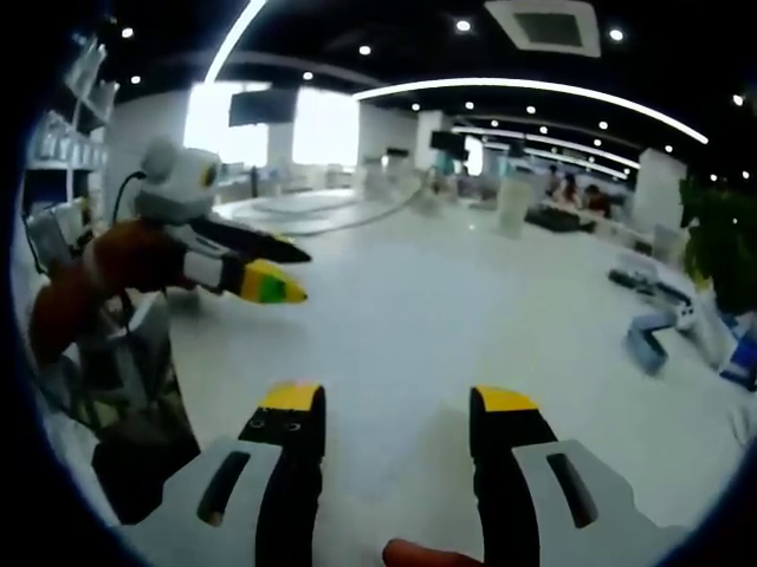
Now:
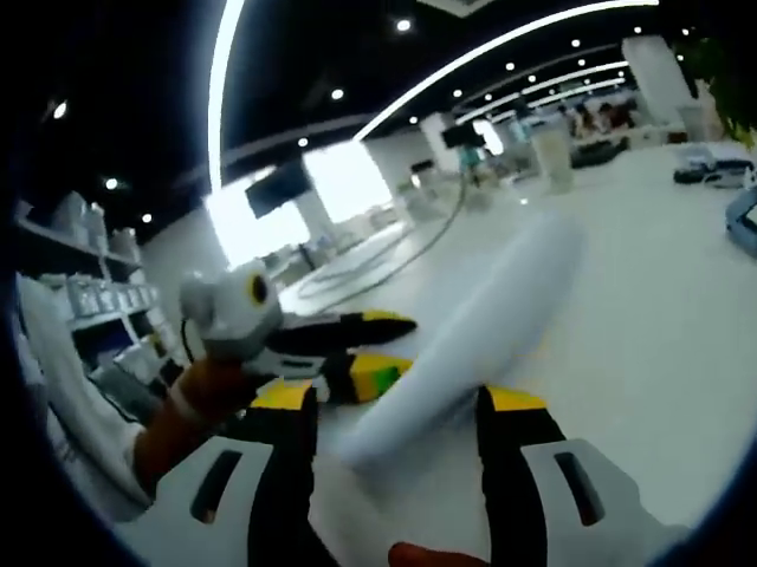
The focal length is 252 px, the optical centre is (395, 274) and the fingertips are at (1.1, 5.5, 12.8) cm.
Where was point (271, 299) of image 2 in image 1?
[212, 190]
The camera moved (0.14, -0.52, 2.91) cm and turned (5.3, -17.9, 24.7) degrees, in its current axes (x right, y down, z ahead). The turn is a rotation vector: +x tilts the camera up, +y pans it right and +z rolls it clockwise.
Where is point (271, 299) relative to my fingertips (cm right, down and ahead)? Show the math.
Match in image 1: (212, 190)
Lens distortion: too large to triangulate
Depth by eye ~ 19.4 cm
Right of the camera ~ -10.4 cm
Down from the camera ~ 2.1 cm
Offset = (right, down, depth) - fingertips = (-10.4, 2.1, 19.4) - (1.1, 5.5, 12.8) = (-11.5, -3.4, 6.6) cm
Between the fingers? no
